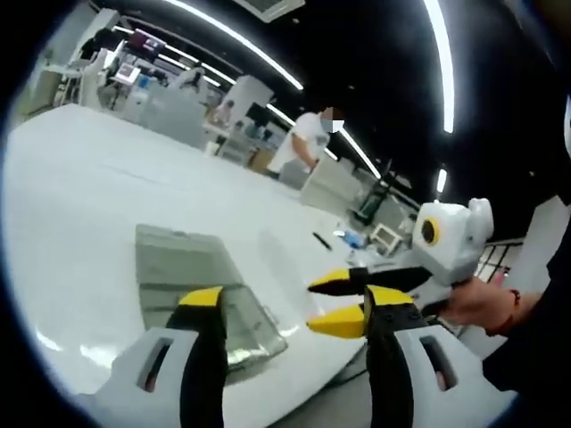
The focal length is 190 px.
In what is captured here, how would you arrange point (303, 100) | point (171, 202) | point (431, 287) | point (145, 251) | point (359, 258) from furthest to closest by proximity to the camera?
1. point (303, 100)
2. point (359, 258)
3. point (171, 202)
4. point (145, 251)
5. point (431, 287)

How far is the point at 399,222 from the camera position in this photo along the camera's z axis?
5.394m

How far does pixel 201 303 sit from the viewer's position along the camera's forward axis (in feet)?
0.269

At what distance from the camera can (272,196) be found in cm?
101.5

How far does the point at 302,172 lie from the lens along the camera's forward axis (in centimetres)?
162.8

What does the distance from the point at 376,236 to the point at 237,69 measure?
5.167m

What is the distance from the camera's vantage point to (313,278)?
49.0 cm

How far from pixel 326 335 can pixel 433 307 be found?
254 mm

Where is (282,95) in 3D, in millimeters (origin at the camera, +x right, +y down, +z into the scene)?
(-306, -3082, 4605)

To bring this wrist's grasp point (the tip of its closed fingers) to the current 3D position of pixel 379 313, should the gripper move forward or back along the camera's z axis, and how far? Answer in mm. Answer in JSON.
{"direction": "back", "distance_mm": 48}

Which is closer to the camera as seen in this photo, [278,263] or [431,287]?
[431,287]

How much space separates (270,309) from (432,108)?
338.8 centimetres

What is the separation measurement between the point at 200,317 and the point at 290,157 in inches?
62.84

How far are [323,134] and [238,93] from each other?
13.233 feet

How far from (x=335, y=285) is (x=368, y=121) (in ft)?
15.215

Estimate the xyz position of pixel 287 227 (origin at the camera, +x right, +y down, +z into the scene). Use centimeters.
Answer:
(-2.2, 7.7, 72.0)

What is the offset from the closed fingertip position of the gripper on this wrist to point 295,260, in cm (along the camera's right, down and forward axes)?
(0.9, 10.1, 40.1)

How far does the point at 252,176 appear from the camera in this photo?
118.2cm

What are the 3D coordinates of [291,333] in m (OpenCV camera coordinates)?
(-0.004, 0.217, 0.275)

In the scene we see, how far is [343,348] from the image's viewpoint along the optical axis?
0.290 m

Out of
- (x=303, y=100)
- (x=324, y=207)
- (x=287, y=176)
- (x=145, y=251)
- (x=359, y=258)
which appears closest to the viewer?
(x=145, y=251)

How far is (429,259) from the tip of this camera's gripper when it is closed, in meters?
0.133

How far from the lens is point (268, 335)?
21.8cm

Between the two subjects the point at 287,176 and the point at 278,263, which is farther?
the point at 287,176

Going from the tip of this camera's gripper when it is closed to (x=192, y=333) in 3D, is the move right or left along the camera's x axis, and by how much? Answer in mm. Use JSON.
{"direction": "left", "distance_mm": 38}

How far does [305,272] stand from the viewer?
497 millimetres

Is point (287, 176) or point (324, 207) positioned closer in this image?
point (324, 207)
